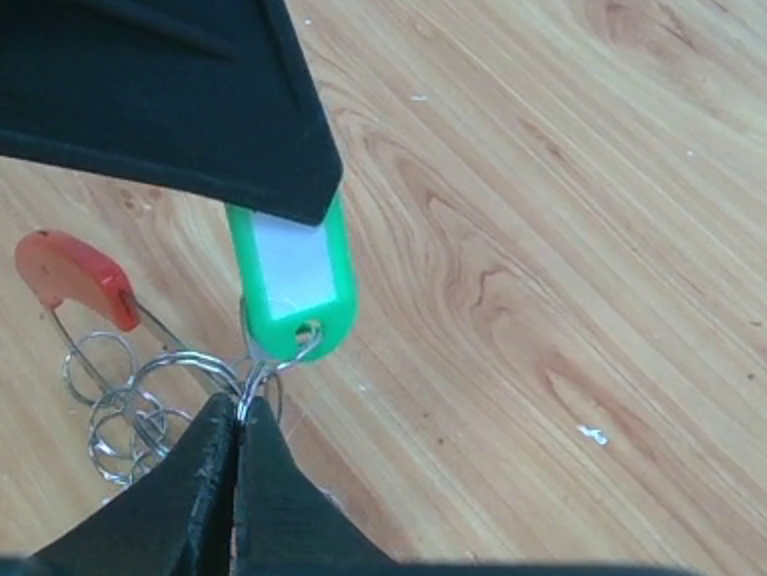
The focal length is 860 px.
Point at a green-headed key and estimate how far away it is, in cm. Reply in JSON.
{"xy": [296, 283], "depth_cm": 16.6}
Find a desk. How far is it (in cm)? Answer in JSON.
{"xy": [672, 233], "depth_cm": 35.5}
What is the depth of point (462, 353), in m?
0.306
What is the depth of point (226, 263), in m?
0.314
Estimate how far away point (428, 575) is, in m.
0.034
